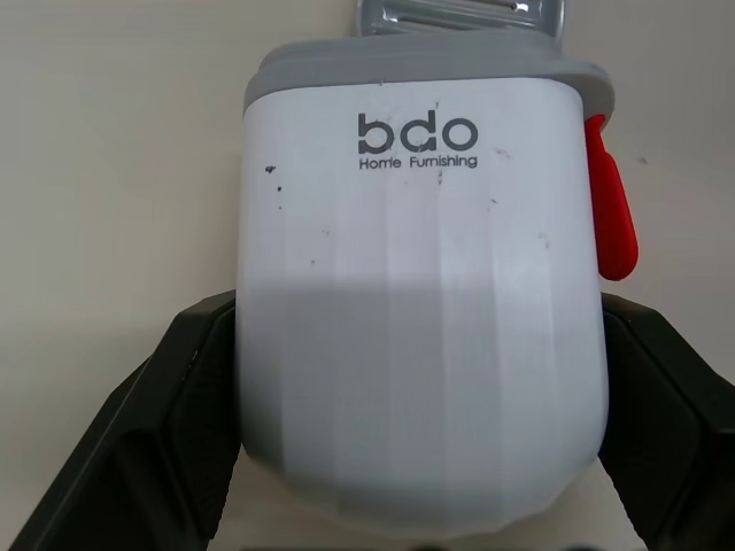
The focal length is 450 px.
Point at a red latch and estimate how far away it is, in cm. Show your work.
Location: (616, 240)
Edge pixels: (604, 115), (620, 279)
Size in pixels = √((620 - 604)² + (279 - 115)²) = 165 px
True size ≈ 3.2 cm
Distance from the camera = focal length · true size / size in pixels = 450 · 3.2 / 165 = 8.7 cm
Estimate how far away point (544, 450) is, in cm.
6.5
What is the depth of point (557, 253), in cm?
7.0
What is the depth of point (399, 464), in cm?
6.4
